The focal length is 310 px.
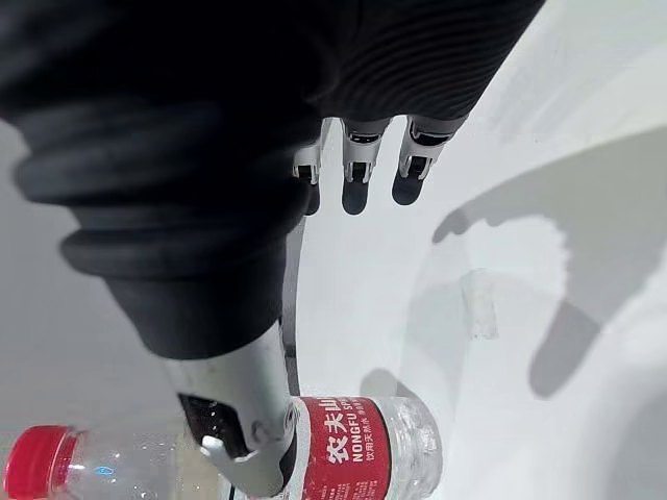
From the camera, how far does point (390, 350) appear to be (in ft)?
0.721

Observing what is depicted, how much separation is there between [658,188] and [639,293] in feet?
0.105

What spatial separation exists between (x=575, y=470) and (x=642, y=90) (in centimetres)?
12.6

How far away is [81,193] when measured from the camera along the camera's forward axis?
44 millimetres

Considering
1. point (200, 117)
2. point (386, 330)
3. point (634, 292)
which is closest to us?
point (200, 117)

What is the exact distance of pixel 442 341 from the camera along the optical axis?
17.2cm

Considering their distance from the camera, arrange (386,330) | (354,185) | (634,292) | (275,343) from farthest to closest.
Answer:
(386,330), (354,185), (634,292), (275,343)

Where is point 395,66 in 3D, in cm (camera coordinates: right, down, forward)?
(1.4, -3.9, 6.3)

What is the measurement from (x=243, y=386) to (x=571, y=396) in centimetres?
11.2

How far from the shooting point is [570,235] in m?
0.115

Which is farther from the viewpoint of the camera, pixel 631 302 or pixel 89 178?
pixel 631 302

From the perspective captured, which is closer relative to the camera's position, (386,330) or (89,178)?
(89,178)

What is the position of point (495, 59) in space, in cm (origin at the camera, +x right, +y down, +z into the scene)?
(3.5, -4.1, 6.4)

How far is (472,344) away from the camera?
5.96 inches

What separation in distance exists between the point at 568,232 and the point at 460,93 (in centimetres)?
7.8

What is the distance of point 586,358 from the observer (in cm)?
10.4

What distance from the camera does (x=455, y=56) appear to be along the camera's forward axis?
2.40 inches

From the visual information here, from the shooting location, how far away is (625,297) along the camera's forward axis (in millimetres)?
96

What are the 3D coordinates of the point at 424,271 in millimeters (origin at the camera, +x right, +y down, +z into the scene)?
(63, 6, 197)

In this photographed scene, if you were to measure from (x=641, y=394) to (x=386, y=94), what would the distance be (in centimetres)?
11.1

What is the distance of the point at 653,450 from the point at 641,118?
100 millimetres

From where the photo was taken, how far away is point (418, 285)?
201 mm

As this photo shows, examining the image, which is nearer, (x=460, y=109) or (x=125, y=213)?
(x=125, y=213)
